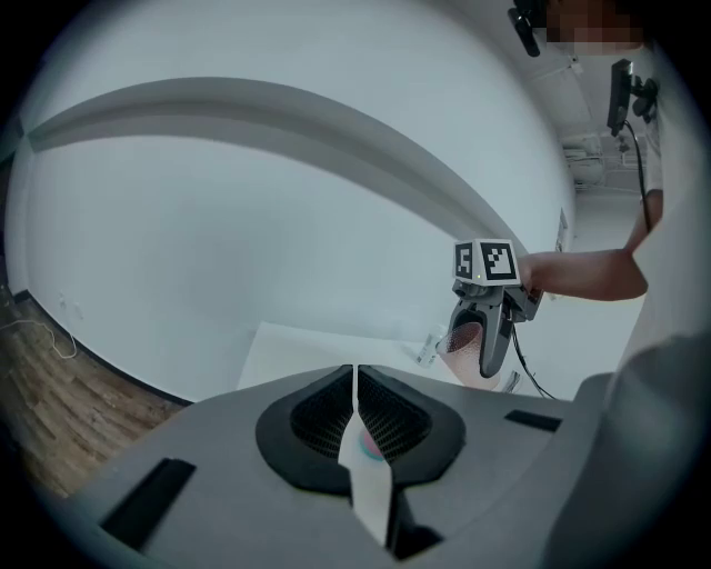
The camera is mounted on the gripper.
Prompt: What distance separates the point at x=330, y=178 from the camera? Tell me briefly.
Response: It's 53.2 centimeters away.

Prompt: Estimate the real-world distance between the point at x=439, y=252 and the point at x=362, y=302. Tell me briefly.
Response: approx 43.4 centimeters

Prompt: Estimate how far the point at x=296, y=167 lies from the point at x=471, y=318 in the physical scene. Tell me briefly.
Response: About 66.1 centimeters, straight-line.

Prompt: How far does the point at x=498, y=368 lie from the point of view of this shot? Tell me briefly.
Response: Maybe 16.6 centimeters.

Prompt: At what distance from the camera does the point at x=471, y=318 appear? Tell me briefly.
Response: I'd say 25.5 centimeters.

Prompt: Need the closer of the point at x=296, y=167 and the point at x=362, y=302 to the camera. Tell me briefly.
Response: The point at x=296, y=167 is nearer the lens.

